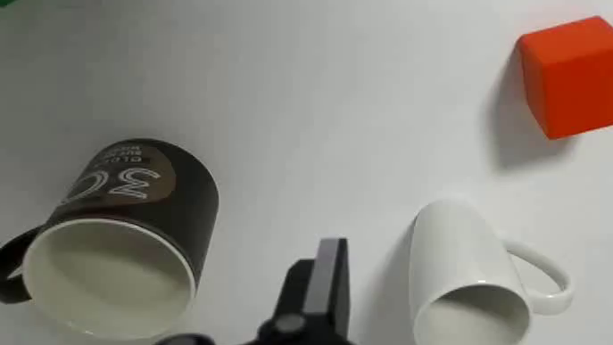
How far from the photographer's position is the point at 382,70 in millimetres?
374

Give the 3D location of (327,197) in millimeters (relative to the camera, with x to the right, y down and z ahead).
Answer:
(15, 17, 425)

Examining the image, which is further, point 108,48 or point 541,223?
point 541,223

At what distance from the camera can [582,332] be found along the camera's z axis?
484 mm

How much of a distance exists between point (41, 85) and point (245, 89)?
4.73 inches

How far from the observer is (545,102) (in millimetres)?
324

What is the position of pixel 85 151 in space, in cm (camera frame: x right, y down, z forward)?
(-13.9, -1.3, 41.5)

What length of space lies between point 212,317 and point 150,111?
177 millimetres

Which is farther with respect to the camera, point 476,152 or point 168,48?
point 476,152

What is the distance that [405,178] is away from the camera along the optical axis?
41.4 cm

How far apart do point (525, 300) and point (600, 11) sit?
0.18 metres

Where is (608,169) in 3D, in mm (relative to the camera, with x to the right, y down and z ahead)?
(210, -2, 402)

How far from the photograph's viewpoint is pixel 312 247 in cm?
44.8

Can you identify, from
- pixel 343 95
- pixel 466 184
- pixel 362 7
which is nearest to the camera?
pixel 362 7

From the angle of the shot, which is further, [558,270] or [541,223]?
[541,223]

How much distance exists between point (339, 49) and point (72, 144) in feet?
0.59

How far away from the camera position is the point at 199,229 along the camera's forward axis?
37.5 centimetres

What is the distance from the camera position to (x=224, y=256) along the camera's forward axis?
455 millimetres

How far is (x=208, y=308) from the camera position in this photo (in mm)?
482

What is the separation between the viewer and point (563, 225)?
0.43 m

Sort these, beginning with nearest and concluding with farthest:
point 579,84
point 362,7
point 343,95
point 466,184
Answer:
point 579,84 → point 362,7 → point 343,95 → point 466,184

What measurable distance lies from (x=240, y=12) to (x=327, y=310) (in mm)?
271

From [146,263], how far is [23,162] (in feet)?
0.33
